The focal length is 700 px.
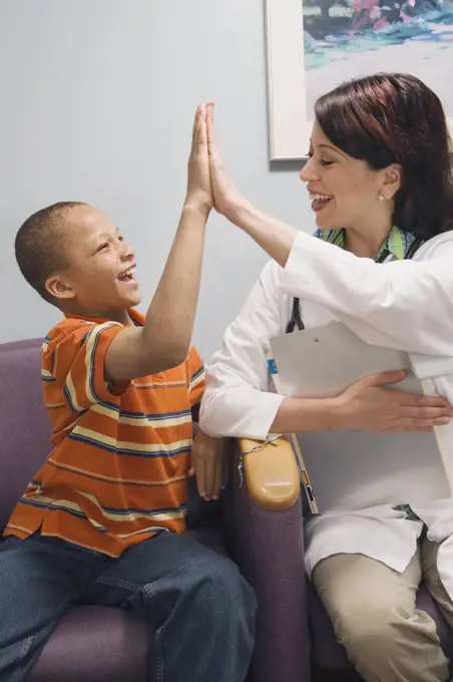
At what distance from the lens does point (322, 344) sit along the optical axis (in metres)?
1.26

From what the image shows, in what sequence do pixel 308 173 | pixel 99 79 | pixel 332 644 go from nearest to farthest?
pixel 332 644 → pixel 308 173 → pixel 99 79

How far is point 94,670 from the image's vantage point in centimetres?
110

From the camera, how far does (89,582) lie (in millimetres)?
1255

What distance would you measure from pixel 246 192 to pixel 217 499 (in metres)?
0.83

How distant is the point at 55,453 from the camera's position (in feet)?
4.41

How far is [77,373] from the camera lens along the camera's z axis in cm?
119

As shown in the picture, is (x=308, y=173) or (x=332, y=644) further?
(x=308, y=173)

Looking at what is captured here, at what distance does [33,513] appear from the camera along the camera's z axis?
4.41ft

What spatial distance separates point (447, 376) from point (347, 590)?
419 mm

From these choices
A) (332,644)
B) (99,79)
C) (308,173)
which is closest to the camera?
(332,644)

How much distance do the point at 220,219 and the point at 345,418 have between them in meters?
0.82

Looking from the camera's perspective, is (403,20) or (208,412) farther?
(403,20)

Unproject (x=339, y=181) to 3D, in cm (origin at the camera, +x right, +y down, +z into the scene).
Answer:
(22, -32, 140)

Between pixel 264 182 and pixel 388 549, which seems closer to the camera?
pixel 388 549

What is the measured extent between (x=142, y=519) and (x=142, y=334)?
0.40 m

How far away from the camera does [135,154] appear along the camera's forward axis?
6.12 ft

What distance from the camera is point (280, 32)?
185 cm

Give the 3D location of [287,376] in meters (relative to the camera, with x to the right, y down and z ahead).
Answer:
(0.12, 0.07, 1.33)

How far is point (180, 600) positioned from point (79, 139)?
4.03ft

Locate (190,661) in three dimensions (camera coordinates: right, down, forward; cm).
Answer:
(-6, 52, 113)

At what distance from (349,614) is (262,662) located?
0.59 feet

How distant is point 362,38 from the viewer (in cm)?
189
